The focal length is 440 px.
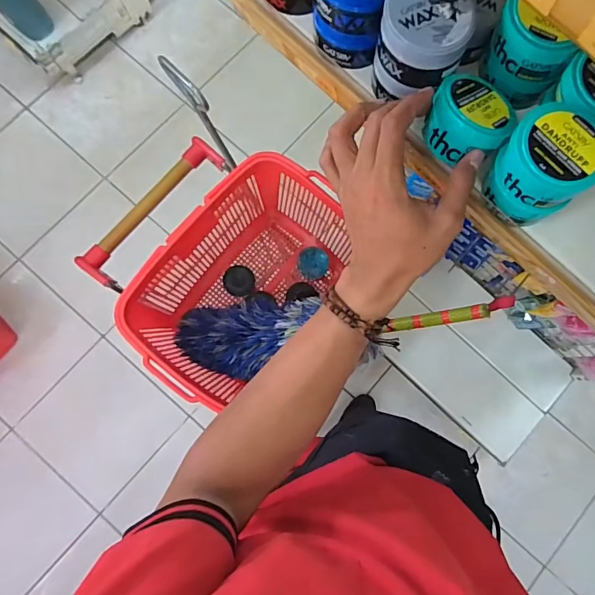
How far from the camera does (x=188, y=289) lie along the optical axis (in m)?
0.93

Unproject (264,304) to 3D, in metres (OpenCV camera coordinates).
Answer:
(-0.051, 0.013, 0.773)

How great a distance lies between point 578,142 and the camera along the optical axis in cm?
29.1

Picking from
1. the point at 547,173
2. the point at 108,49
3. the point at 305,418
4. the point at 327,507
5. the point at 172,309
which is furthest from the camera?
the point at 108,49

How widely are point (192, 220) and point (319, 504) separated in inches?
19.61

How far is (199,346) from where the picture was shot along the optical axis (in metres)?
0.78

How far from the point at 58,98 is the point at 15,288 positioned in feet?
2.47

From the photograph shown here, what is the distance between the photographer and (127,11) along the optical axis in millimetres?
1794

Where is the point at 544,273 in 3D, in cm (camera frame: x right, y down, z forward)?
(21.7, -2.1, 35.5)

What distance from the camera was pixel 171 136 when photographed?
1.75 m

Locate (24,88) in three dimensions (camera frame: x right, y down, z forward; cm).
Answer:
(-104.5, -81.3, 186.1)

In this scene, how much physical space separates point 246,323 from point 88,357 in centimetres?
116.6

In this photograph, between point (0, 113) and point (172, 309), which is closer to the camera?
point (172, 309)

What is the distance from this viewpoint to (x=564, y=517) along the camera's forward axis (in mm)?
1441

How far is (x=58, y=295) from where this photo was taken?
1669 millimetres

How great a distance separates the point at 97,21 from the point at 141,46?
0.619ft

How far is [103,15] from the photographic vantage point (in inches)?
68.39

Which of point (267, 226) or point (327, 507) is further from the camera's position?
point (267, 226)

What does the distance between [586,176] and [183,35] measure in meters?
2.09

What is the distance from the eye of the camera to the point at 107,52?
184.4 centimetres

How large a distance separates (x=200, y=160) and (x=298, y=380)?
688mm

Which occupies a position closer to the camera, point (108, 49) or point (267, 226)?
point (267, 226)

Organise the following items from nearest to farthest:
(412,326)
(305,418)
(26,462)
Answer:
1. (305,418)
2. (412,326)
3. (26,462)
